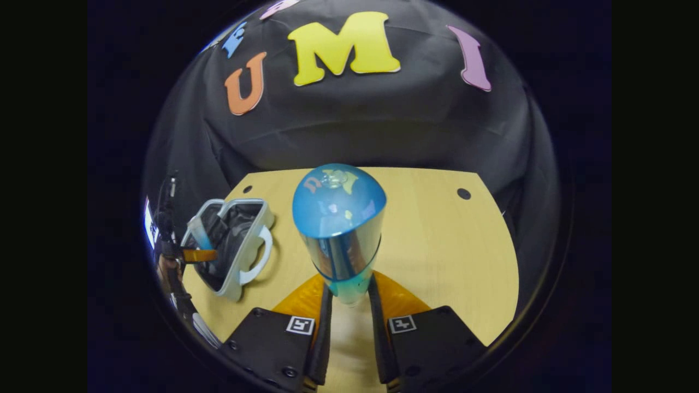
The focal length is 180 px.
What is the distance between the camera and pixel (x=366, y=193)?
0.064 m
Estimate the distance from the camera to the bottle at (x=339, y=229).
0.057 m
How far does the camera sit from pixel (x=307, y=287)?
0.116 m
So how far is pixel (x=291, y=84) from the bottle at (x=339, y=229)?
0.677 m
what depth is pixel (x=304, y=341) at
0.057 m
If I'm looking through this camera, how far away is pixel (x=451, y=232)?
0.341 m
pixel (x=291, y=84) or pixel (x=269, y=117) nearer to camera
pixel (x=291, y=84)
Can you measure pixel (x=269, y=117) to pixel (x=304, y=341)?
0.772 m
